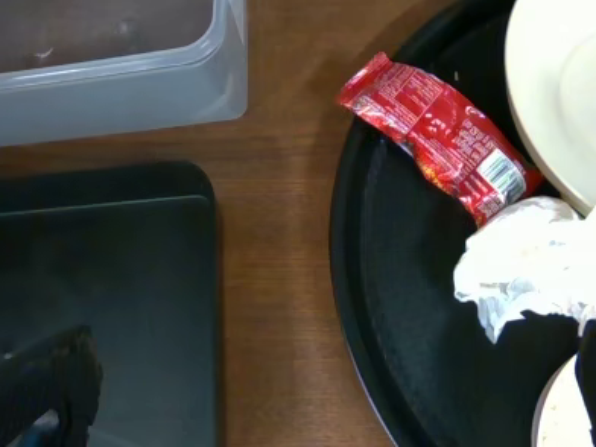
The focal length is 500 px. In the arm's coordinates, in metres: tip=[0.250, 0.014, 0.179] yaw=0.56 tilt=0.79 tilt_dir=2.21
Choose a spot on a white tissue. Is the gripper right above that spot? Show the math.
White tissue: at (531, 266)
Where the gripper would land: (363, 346)
Offset right in the image ≈ 0.085 m
Offset up in the image ≈ 0.038 m
Image right, in the arm's axes = (cos(yaw), sin(yaw)) = (cos(0.56), sin(0.56)) = (0.847, 0.531)
Image up, in the arm's axes = (-sin(yaw), cos(yaw)) = (-0.531, 0.847)
Move = offset right * image right + offset up * image up = 0.085 * (0.847, 0.531) + 0.038 * (-0.531, 0.847) = (0.052, 0.077) m
New position = tip + move = (0.250, 0.014) + (0.052, 0.077) = (0.302, 0.091) m
Length of the move = sqrt(0.052^2 + 0.077^2) = 0.093 m
Lined up (within 0.02 m)? 0.093 >= 0.02, so no
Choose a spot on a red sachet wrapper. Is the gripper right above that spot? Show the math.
Red sachet wrapper: at (470, 163)
Where the gripper would land: (363, 346)
Offset right in the image ≈ 0.059 m
Offset up in the image ≈ 0.095 m
Image right, in the arm's axes = (cos(yaw), sin(yaw)) = (cos(0.56), sin(0.56)) = (0.847, 0.531)
Image up, in the arm's axes = (-sin(yaw), cos(yaw)) = (-0.531, 0.847)
Move = offset right * image right + offset up * image up = 0.059 * (0.847, 0.531) + 0.095 * (-0.531, 0.847) = (0.000, 0.112) m
New position = tip + move = (0.250, 0.014) + (0.000, 0.112) = (0.250, 0.126) m
Length of the move = sqrt(0.000^2 + 0.112^2) = 0.112 m
Lined up (within 0.02 m)? 0.112 >= 0.02, so no
